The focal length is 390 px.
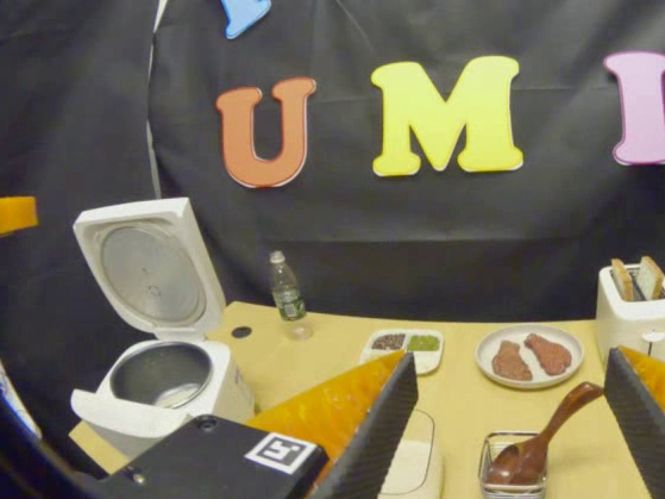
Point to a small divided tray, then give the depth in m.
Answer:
[411, 341], 0.758 m

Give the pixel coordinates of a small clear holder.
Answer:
(512, 494)

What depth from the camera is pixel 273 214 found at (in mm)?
1037

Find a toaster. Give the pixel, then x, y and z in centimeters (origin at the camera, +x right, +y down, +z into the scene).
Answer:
[640,313], at (42.4, 12.3, 40.7)

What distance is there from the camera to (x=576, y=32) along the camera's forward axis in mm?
609

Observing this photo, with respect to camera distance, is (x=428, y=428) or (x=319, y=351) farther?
(x=319, y=351)

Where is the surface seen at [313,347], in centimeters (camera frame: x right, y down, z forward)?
(-5.7, 23.9, 82.7)

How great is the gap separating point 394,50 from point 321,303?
762 mm

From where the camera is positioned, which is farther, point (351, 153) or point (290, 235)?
point (290, 235)

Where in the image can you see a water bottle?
(288, 288)

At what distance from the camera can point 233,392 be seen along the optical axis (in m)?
0.52

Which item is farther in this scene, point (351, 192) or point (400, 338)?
point (351, 192)

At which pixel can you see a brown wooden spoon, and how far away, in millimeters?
(545, 432), 317 millimeters

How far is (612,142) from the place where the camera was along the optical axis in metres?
0.64

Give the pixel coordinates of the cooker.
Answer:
[158,386]

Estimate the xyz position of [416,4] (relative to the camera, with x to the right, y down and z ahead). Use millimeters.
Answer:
(140, -680, 752)

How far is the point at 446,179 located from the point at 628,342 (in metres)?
0.57

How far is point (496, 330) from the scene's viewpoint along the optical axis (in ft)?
2.25

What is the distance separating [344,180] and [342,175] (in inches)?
0.58

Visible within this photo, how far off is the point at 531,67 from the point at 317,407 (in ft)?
2.94

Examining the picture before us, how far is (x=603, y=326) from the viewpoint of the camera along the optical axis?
1.702 feet

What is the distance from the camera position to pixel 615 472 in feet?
1.00

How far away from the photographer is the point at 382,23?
79.8cm
